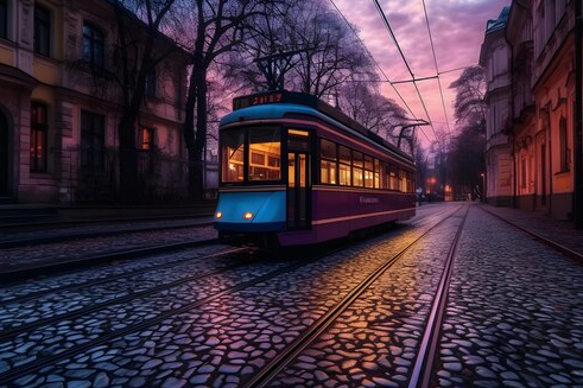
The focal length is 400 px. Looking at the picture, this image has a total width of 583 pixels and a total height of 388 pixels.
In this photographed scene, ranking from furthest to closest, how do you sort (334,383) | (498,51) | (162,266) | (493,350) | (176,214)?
(498,51) > (176,214) > (162,266) > (493,350) > (334,383)

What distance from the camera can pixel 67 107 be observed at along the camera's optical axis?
19298mm

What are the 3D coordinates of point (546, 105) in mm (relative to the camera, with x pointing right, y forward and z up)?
(12451, 19376, 4348)

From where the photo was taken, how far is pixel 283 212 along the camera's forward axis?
7.88 meters

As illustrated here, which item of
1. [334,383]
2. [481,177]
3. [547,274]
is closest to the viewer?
[334,383]

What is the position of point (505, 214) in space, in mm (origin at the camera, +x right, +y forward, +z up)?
(12243, 22984, -1146)

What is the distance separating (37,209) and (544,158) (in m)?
23.6

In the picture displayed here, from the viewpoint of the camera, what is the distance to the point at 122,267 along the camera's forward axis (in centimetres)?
752

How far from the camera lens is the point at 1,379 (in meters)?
2.98

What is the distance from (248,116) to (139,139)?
17004 millimetres

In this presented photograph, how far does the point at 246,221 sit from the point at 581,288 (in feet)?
17.7

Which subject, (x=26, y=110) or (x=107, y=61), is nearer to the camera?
(x=26, y=110)

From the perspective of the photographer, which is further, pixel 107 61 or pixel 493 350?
pixel 107 61

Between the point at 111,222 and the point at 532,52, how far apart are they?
2574 centimetres

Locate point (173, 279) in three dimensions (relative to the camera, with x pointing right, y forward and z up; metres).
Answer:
(-1.83, 6.38, -1.33)

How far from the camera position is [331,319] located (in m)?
4.22

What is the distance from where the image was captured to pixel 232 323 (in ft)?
13.6

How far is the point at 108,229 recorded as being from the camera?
13.3 metres

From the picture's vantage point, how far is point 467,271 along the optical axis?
6.77 m

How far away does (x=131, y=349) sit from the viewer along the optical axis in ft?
11.5

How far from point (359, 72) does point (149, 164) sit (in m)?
20.3

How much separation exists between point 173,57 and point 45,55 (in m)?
7.53

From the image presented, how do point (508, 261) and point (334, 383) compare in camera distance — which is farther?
point (508, 261)
